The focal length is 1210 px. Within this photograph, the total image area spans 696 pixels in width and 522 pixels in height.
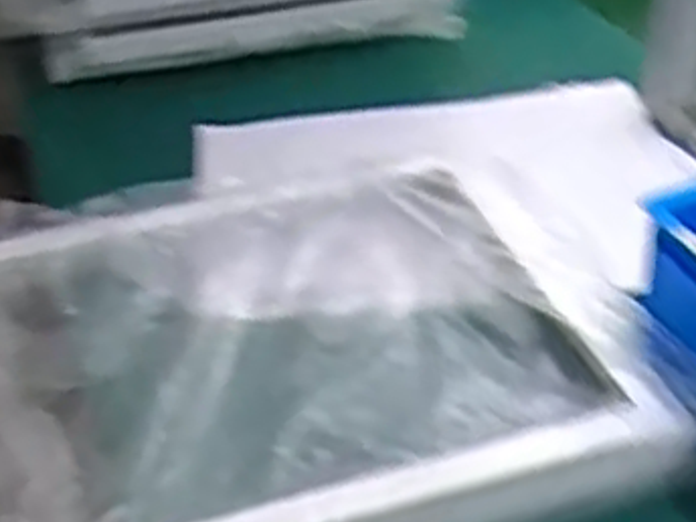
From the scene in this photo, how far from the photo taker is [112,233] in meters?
0.708

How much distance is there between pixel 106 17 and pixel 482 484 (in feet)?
1.779

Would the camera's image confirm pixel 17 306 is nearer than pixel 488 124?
Yes

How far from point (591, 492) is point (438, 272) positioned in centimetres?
18.0

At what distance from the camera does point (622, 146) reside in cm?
77.5

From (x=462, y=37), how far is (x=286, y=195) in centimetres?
31.5

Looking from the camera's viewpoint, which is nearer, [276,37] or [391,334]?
[391,334]

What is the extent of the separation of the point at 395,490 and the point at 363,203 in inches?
8.95

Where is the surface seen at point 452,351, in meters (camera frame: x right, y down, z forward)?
(0.052, 0.045, 0.605)

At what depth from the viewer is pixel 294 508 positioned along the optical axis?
0.503m

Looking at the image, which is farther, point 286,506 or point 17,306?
point 17,306

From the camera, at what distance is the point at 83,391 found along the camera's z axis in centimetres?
60.7

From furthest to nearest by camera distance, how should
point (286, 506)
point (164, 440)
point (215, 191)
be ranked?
point (215, 191), point (164, 440), point (286, 506)

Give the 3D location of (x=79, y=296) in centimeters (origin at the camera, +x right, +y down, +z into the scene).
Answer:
(-14.9, 2.0, 67.9)

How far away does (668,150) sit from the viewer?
78.8cm

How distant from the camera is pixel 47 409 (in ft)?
1.971

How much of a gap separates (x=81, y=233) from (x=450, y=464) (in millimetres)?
295

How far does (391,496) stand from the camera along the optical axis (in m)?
0.506

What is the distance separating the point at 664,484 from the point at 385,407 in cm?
13.5

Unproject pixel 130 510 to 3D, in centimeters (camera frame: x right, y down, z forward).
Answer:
(-9.4, 10.8, 51.9)

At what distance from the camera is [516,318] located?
61.9cm

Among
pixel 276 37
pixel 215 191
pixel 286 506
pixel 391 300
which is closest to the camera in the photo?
pixel 286 506

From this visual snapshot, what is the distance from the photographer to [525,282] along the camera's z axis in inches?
25.11
